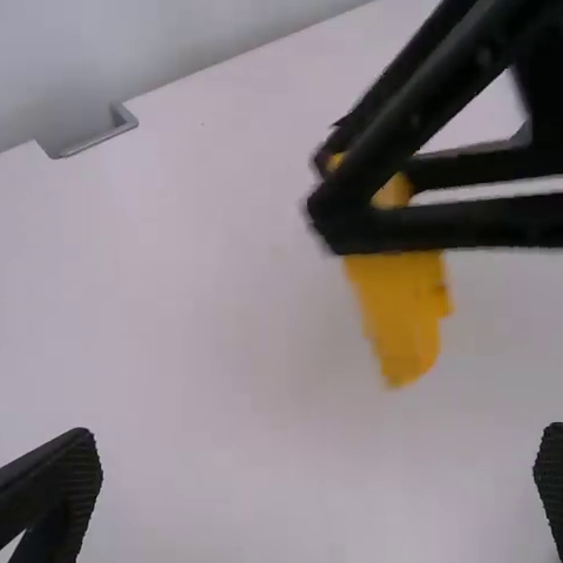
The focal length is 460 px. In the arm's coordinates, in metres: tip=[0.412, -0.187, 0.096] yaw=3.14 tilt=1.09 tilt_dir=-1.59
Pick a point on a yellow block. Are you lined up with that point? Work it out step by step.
Yellow block: at (399, 286)
Going straight down, the gripper lands at: (307, 539)
Offset right in the picture ~ 0.022 m
Offset up in the picture ~ 0.045 m
Picture right, in the arm's axes = (cos(yaw), sin(yaw)) = (cos(3.14), sin(3.14)) = (-1.000, 0.002)
Picture up, in the arm's axes = (-sin(yaw), cos(yaw)) = (-0.002, -1.000)
Move = offset right * picture right + offset up * picture up = 0.022 * (-1.000, 0.002) + 0.045 * (-0.002, -1.000) = (-0.022, -0.045) m
Target = tip + move = (0.412, -0.187) + (-0.022, -0.045) = (0.390, -0.232) m
Length of the move = sqrt((-0.022)**2 + (-0.045)**2) = 0.050 m
Lined up (within 0.02 m)? 0.050 >= 0.02, so no
